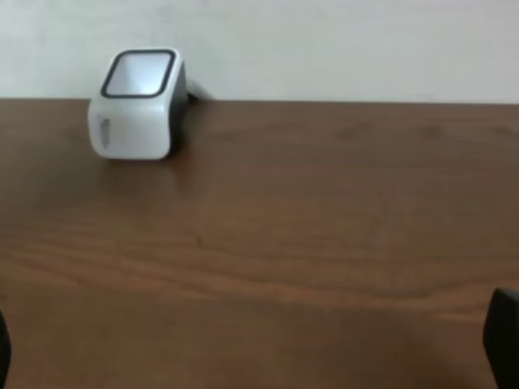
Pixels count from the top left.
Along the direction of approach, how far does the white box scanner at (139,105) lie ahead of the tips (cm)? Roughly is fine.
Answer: 38 cm
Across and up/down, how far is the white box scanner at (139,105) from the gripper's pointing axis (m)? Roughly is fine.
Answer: left by 0.10 m, then down by 0.07 m
